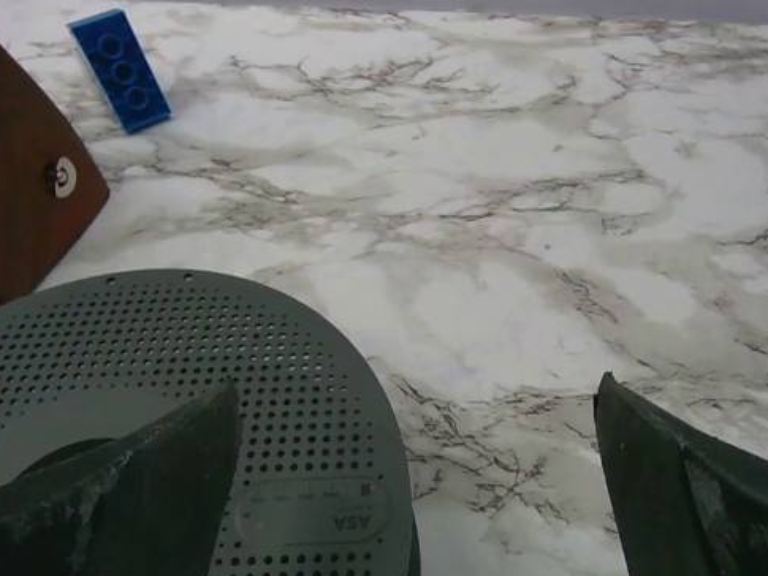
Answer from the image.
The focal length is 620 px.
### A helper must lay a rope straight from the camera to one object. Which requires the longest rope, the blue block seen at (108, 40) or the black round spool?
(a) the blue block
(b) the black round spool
a

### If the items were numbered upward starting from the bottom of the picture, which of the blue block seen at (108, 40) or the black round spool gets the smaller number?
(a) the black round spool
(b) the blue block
a

